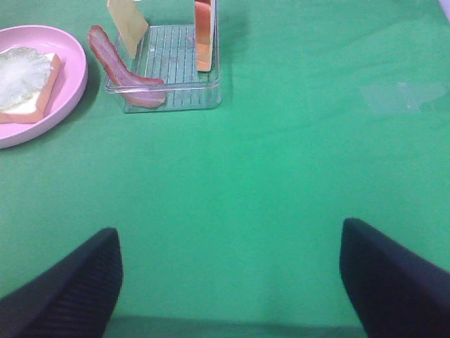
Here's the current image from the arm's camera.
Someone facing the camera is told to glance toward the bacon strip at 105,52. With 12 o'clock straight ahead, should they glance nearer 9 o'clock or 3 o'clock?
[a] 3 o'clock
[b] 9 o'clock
[a] 3 o'clock
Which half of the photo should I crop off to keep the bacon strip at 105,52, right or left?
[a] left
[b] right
[b] right
